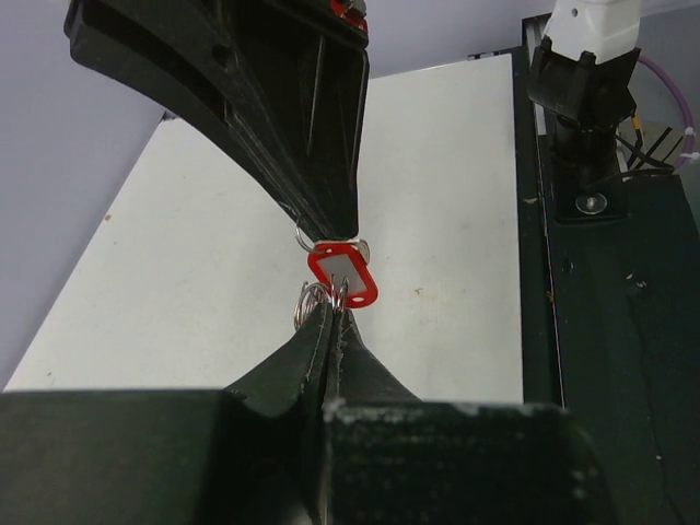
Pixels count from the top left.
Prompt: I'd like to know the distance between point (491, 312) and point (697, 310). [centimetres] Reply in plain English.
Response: The 3D distance between point (491, 312) and point (697, 310) comes to 17.4 cm.

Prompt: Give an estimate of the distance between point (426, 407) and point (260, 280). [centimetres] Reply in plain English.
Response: The distance from point (426, 407) to point (260, 280) is 54.6 cm.

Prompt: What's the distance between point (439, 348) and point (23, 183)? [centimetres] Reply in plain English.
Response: A string stretched from point (439, 348) to point (23, 183) would measure 66.8 cm.

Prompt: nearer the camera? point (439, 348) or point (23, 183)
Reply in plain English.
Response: Of point (439, 348) and point (23, 183), nearest the camera position is point (439, 348).

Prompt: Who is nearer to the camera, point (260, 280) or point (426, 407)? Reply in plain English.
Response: Of point (426, 407) and point (260, 280), the one nearer the lens is point (426, 407).

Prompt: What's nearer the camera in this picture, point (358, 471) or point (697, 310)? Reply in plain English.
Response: Between point (697, 310) and point (358, 471), the nearer to the camera turns out to be point (358, 471).

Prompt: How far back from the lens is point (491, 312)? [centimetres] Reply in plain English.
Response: The distance between the lens and point (491, 312) is 43.8 cm.

